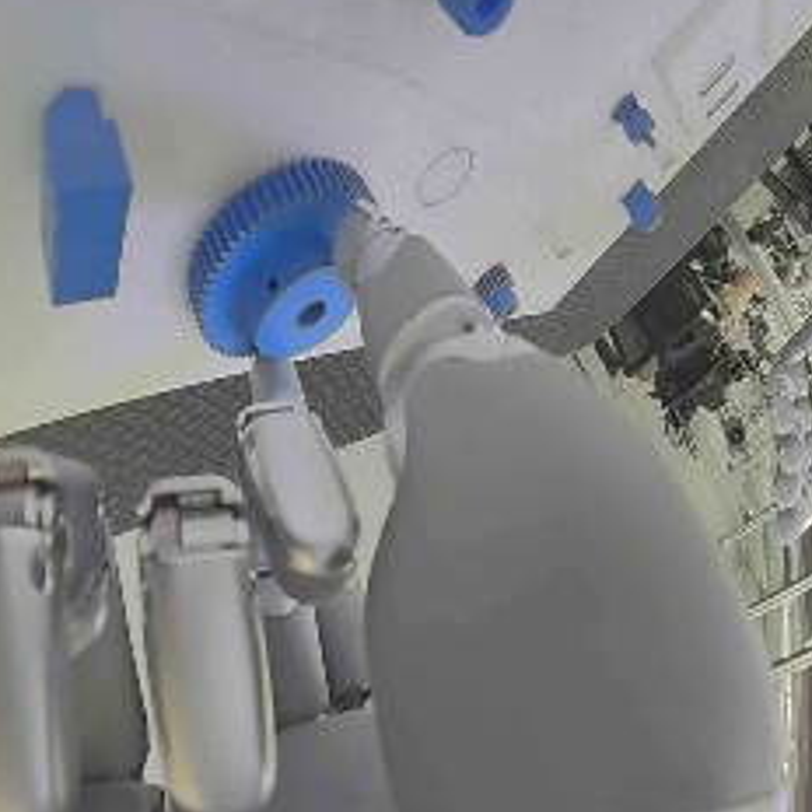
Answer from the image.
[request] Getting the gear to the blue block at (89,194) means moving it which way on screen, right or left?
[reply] left
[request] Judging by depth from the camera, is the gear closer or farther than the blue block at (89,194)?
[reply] farther
